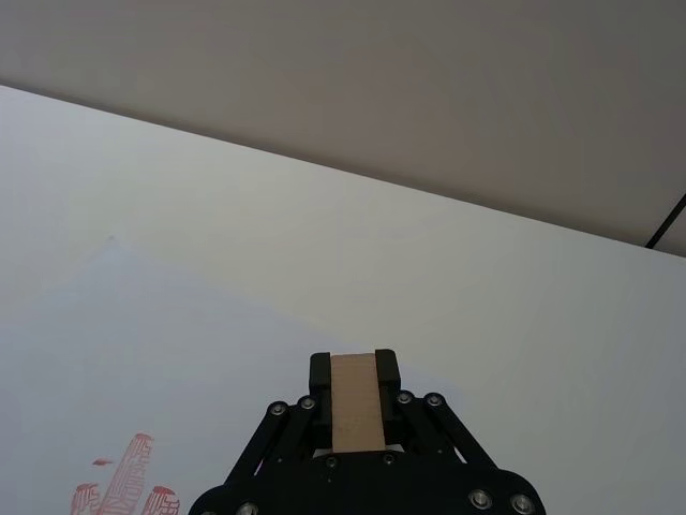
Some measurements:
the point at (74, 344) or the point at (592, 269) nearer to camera That would be the point at (74, 344).
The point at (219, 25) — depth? Depth: 28.4 cm.
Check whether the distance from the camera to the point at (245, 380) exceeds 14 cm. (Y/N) Y
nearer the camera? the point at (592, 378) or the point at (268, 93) Pretty sure it's the point at (592, 378).
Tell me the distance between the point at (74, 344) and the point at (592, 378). About 23.0 cm, straight-line.
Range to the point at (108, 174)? It's about 26.1 cm away.
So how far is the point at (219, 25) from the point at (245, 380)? About 23.8 cm apart.
